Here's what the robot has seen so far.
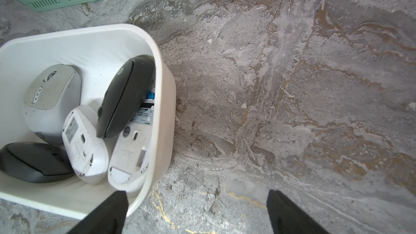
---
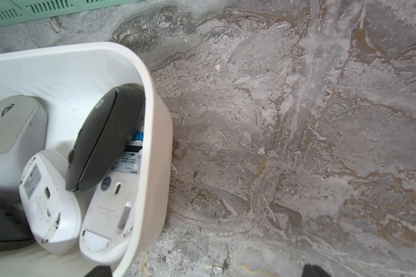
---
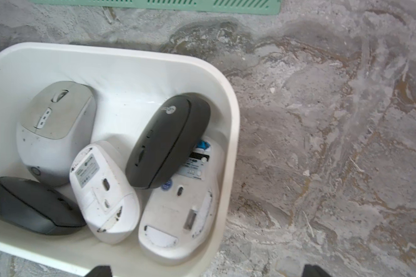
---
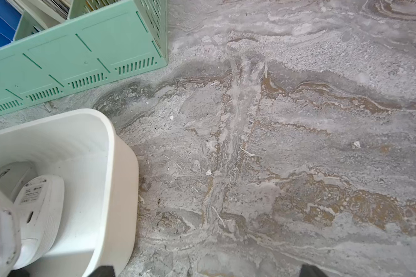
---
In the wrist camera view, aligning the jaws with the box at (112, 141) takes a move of 88 mm to the left and 16 mm up.
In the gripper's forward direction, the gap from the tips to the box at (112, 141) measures 111 mm.
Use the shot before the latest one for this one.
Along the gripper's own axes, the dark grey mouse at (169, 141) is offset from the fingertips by 33 mm to the left, 21 mm up and 97 mm forward.
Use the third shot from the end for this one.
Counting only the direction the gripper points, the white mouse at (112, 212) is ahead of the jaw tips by 62 mm.
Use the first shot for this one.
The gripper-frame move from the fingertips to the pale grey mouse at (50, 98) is 196 mm to the left, 10 mm up and 124 mm forward.
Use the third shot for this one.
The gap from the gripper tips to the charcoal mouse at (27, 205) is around 173 mm.
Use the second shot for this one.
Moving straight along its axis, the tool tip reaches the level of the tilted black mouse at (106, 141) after 83 mm.
